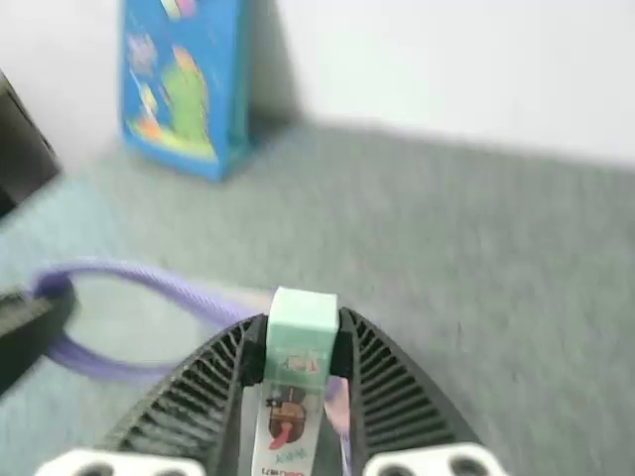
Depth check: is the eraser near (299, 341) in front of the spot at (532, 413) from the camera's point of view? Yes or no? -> Yes.
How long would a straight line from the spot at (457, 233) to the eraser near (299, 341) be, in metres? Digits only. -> 0.316
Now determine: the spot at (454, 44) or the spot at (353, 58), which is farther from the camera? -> spot at (353, 58)
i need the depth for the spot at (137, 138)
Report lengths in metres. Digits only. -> 0.596
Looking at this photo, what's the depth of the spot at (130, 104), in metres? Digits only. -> 0.591
